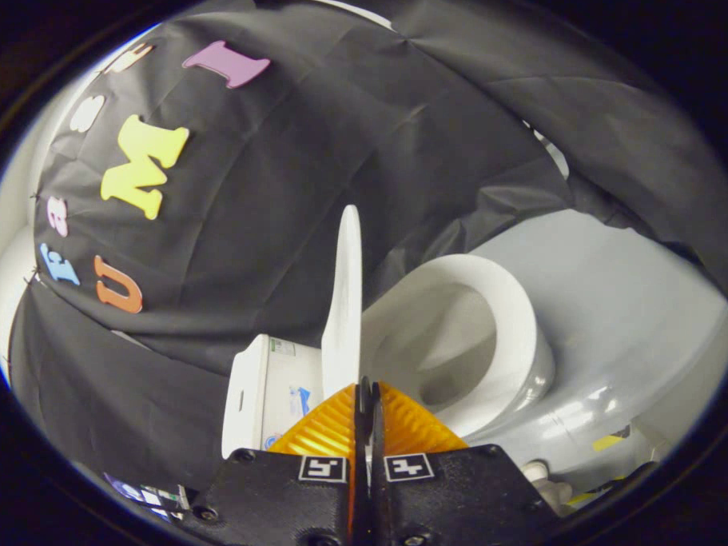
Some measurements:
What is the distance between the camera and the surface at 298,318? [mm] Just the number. 1219
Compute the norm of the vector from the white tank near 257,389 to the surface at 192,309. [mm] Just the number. 811
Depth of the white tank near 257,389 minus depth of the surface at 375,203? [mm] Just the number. -520
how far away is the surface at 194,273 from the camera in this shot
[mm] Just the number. 899
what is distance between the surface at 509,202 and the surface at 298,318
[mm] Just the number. 1110
